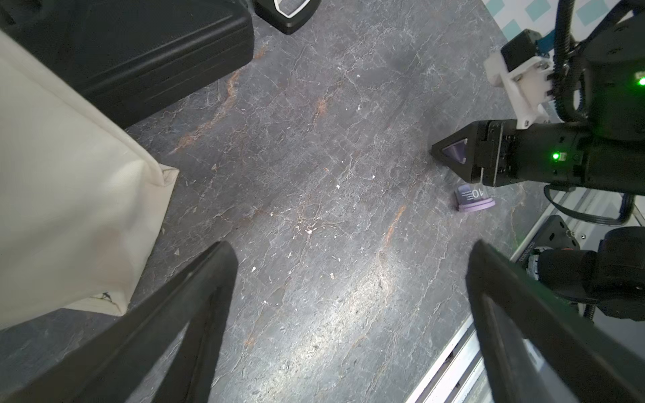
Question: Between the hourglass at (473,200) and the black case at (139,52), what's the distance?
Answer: ~44.0 centimetres

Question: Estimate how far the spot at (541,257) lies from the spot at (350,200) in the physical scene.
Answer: ~30.8 centimetres

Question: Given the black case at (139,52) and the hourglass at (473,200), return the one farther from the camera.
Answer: the hourglass

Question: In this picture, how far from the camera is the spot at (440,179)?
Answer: ~34.5 centimetres

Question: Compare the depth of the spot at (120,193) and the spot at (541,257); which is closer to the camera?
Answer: the spot at (120,193)

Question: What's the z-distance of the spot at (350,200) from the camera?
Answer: ~29.7 centimetres

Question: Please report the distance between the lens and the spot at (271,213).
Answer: ~27.2 centimetres

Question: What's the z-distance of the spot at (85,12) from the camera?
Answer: ~21.3 centimetres

